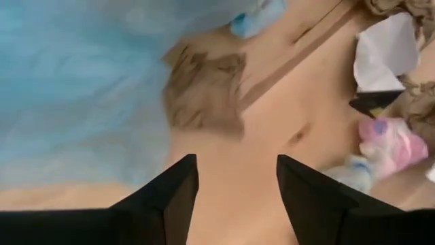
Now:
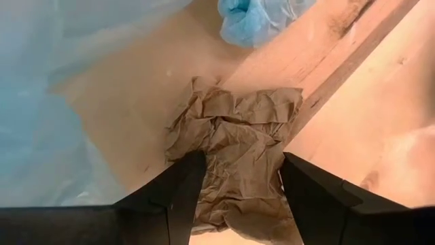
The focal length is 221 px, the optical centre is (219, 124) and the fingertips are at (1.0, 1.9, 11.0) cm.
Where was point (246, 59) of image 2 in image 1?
[240, 48]
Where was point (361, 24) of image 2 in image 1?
[303, 40]
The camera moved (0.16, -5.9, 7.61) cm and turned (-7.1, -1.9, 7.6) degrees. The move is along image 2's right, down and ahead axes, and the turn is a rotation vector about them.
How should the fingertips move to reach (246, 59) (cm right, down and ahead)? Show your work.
In image 1: (240, 48)
Lens distortion: small
Without the rotation = (240, 48) rotated by (7.1, 1.9, -7.6) degrees = (236, 13)
Shift in y = 13 - 59 = -46 px
Pixels from centre = 13 - 124 = -111 px
Depth = (focal length × move down - pixels from centre × move ahead) / shift = (221 × (-5.9) - (-111) × 7.61) / (-46) = (-1303.9 - (-844.71)) / (-46) = -459.19 / (-46) = 10.0 cm
Right of the camera = (x - centre x) × depth / focal length = (246 - 219) × 10.0 / 221 = 1.2 cm
Down from the camera = (y - centre y) × depth / focal length = (59 - 124) × 10.0 / 221 = -2.9 cm
Offset = (right, down, depth) - fingertips = (1.2, -2.9, 10.0) - (1.0, 1.9, 11.0) = (0.2, -4.8, -1.0) cm
If I closed now, would that point be between the fingertips? no
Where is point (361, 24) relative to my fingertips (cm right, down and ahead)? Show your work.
In image 1: (303, 40)
Lens distortion: small
Without the rotation = (303, 40) rotated by (7.1, 1.9, -7.6) degrees = (302, -6)
Shift in x = 302 - 361 = -59 px
Pixels from centre = 302 - 219 = 83 px
Depth = (focal length × move right - pixels from centre × move ahead) / shift = (221 × 0.16 - 83 × 7.61) / (-59) = (35.36 - 631.63) / (-59) = -596.27 / (-59) = 10.1 cm
Right of the camera ≈ 6.6 cm
Down from the camera ≈ -4.7 cm
Offset = (right, down, depth) - fingertips = (6.6, -4.7, 10.1) - (1.0, 1.9, 11.0) = (5.6, -6.6, -0.9) cm
If I closed now, would that point be between the fingertips? no
